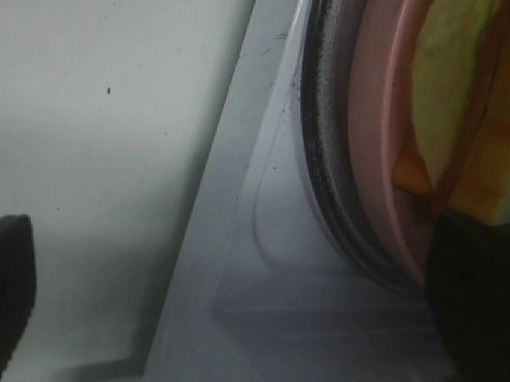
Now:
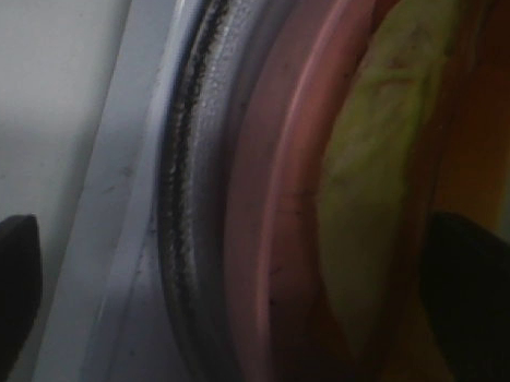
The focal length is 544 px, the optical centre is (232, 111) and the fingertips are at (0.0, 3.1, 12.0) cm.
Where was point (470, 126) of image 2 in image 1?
out of view
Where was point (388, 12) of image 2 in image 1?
out of view
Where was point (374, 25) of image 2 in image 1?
out of view
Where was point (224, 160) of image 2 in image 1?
[348, 47]
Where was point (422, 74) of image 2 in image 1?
out of view
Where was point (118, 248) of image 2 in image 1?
[270, 99]
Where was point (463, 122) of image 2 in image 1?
out of view
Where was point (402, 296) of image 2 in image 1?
[472, 142]
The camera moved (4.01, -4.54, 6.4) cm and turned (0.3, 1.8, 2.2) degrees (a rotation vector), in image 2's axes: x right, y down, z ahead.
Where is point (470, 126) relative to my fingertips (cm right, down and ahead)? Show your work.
In image 1: out of view, so can't triangulate
Estimated depth: about 16.1 cm
Right of the camera = (x - centre x) * depth / focal length = (470 - 232) * 16.1 / 544 = 7.0 cm
Down from the camera = (y - centre y) * depth / focal length = (126 - 111) * 16.1 / 544 = 0.4 cm
Offset = (right, down, depth) - fingertips = (7.0, 0.4, 16.1) - (0.0, 3.1, 12.0) = (7.0, -2.7, 4.1) cm
Between the fingers? no
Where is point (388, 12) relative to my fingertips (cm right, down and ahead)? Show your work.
In image 1: out of view, so can't triangulate
Estimated depth: about 16.4 cm
Right of the camera = (x - centre x) * depth / focal length = (388 - 232) * 16.4 / 544 = 4.7 cm
Down from the camera = (y - centre y) * depth / focal length = (12 - 111) * 16.4 / 544 = -3.0 cm
Offset = (right, down, depth) - fingertips = (4.7, -3.0, 16.4) - (0.0, 3.1, 12.0) = (4.7, -6.1, 4.4) cm
Between the fingers? no
